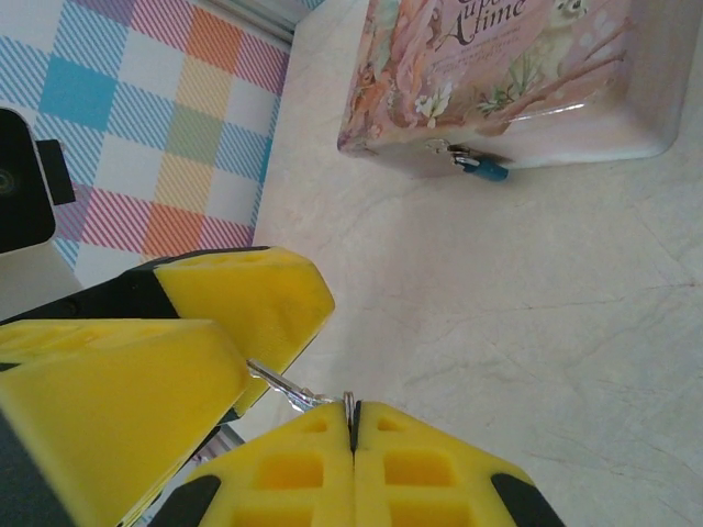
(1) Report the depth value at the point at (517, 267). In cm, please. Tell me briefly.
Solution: The estimated depth of the point at (517, 267) from the camera is 32.4 cm.
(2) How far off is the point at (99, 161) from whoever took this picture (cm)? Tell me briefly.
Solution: The range from the camera to the point at (99, 161) is 66.5 cm.
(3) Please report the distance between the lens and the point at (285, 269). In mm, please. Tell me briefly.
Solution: Looking through the camera, the point at (285, 269) is about 122 mm away.
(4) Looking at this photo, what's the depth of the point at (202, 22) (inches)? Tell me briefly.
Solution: The point at (202, 22) lies at roughly 29.4 in from the camera.
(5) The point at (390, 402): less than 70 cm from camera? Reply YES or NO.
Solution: YES
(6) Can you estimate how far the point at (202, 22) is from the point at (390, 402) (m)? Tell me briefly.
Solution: Taking depth into account, the point at (390, 402) and the point at (202, 22) are 0.713 m apart.
